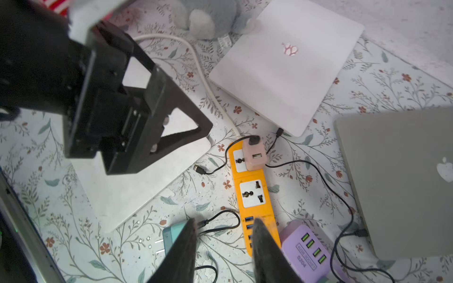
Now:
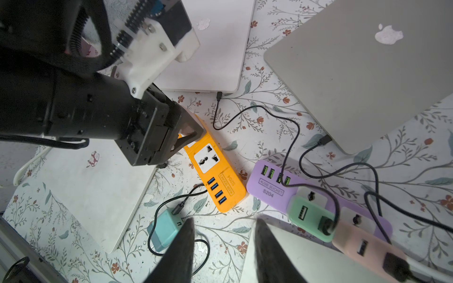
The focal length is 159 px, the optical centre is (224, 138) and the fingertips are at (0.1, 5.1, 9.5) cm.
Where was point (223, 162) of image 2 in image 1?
[268, 207]
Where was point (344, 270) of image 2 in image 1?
out of view
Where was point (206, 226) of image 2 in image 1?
[220, 253]
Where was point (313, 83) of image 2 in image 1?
[371, 175]
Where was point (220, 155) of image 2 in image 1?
[267, 198]
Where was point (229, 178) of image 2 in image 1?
[268, 226]
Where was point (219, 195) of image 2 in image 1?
[252, 237]
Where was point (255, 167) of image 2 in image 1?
[295, 227]
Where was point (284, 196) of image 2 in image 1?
[315, 271]
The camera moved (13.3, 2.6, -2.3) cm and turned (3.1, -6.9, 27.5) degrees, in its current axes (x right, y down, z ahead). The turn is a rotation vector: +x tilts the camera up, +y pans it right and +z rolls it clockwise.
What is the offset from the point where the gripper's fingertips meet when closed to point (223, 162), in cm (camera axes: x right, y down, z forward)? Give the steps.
Match in image 1: (268, 207)
Lens distortion: small
Corrected for the turn = (268, 207) rotated by (-3.1, 6.9, -27.5) degrees = (322, 186)
Shift in x = 322 - 223 = 99 px
Pixels from centre = 322 - 224 = 98 px
Depth = (focal length · move right - pixels from centre · move ahead) / shift = (159 · 13.3 - 98 · (-2.3)) / 99 = (2114.7 - (-225.4)) / 99 = 2340.1 / 99 = 23.6 cm
Right of the camera ≈ -0.1 cm
Down from the camera ≈ 3.3 cm
From the fingertips = (right, down, depth) - fingertips = (-0.1, 3.3, 23.6) - (0.1, 5.1, 9.5) = (-0.2, -1.8, 14.1) cm
Is that point where the fingertips would close? no
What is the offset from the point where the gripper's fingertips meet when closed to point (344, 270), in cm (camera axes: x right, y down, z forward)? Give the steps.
Match in image 1: out of view, so can't triangulate
Estimated depth ≈ 18.5 cm
Right of the camera ≈ 14.0 cm
Down from the camera ≈ 14.4 cm
From the fingertips = (right, down, depth) - fingertips = (14.0, 14.4, 18.5) - (0.1, 5.1, 9.5) = (13.9, 9.3, 9.0) cm
Is that point where the fingertips would close? no
